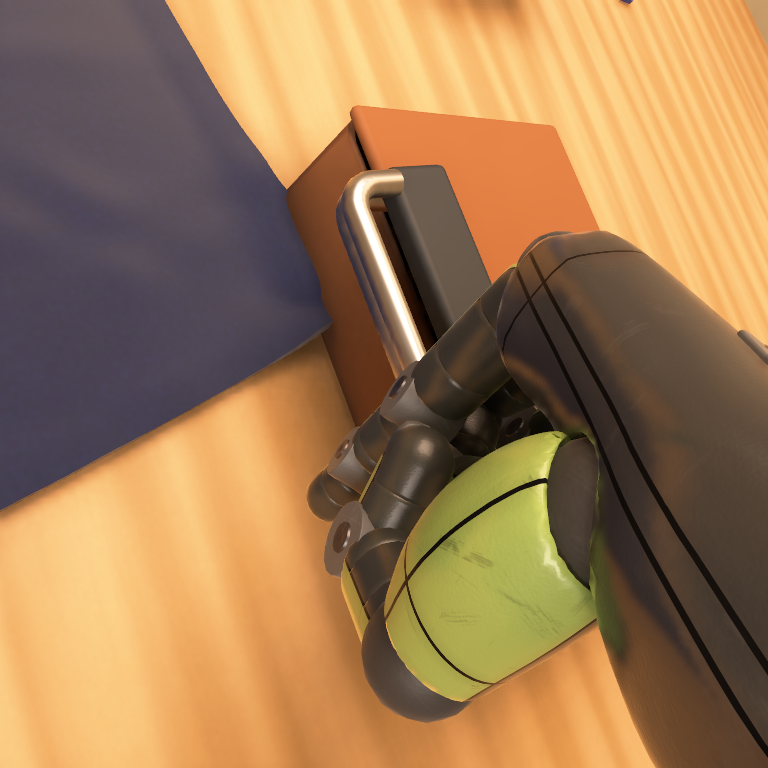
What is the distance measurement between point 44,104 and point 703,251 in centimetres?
48.6

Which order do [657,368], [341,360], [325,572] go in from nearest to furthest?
[657,368], [325,572], [341,360]

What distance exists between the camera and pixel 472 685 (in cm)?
11.2

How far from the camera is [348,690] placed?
25.5 centimetres

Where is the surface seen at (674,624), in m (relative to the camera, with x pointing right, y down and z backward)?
(0.030, 0.025, -0.074)

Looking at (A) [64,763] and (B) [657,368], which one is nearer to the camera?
(B) [657,368]

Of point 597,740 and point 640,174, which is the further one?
point 640,174

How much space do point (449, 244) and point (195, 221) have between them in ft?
0.36

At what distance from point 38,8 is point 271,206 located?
4.36 inches

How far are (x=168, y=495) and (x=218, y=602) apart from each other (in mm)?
39

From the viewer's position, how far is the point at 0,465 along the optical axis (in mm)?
207

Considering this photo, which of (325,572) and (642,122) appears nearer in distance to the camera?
(325,572)

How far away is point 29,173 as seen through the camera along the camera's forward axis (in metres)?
0.24

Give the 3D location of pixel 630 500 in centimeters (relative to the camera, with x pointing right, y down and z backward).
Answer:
(2.9, 1.4, -8.5)

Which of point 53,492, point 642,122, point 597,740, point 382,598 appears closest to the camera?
point 382,598

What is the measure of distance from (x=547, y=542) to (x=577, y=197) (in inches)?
10.67

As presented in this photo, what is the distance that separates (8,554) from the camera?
0.21 metres

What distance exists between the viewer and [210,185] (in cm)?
28.8

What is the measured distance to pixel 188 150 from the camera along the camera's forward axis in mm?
288

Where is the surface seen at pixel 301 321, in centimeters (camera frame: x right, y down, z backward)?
(-3.3, -2.5, -28.7)

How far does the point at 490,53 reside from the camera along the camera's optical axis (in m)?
0.47

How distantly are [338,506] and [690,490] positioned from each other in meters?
0.12

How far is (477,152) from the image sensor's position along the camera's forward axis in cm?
29.6
